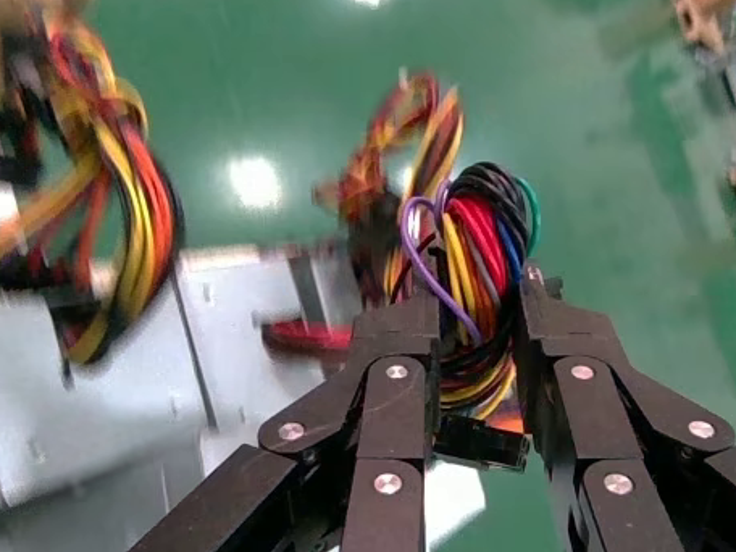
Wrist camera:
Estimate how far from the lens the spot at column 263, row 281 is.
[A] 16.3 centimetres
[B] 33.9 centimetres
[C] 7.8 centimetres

[B]

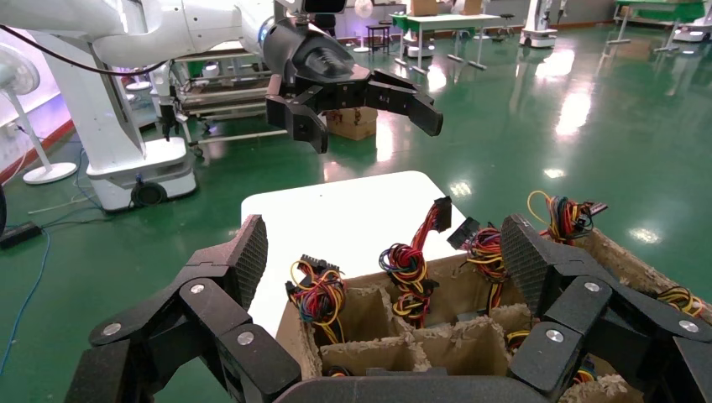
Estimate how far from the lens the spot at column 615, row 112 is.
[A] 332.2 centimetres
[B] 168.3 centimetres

[A]

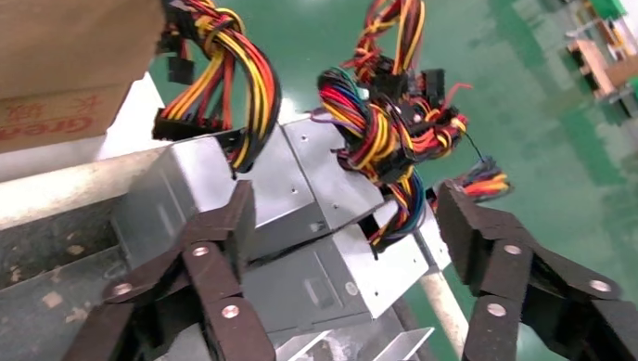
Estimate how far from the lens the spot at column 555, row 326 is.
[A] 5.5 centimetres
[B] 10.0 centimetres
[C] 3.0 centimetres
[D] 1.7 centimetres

[B]

